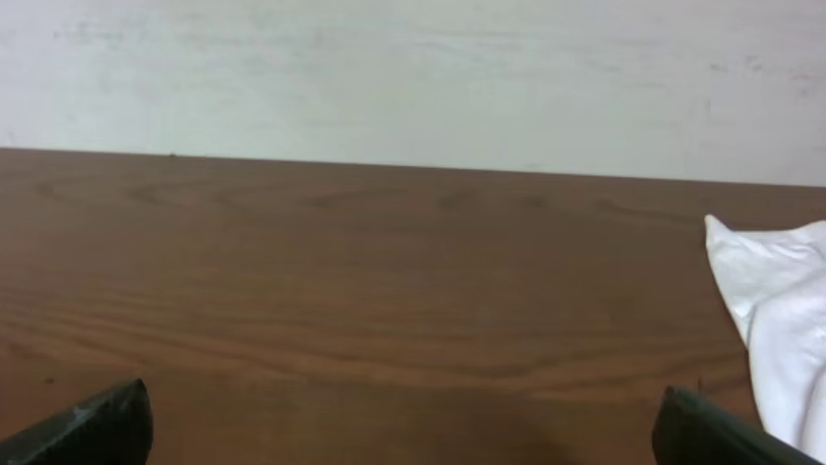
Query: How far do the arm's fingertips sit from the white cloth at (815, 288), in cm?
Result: Around 44.0 cm.
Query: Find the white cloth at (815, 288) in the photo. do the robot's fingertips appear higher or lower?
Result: Lower.
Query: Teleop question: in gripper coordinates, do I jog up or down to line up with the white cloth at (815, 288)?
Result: Down.
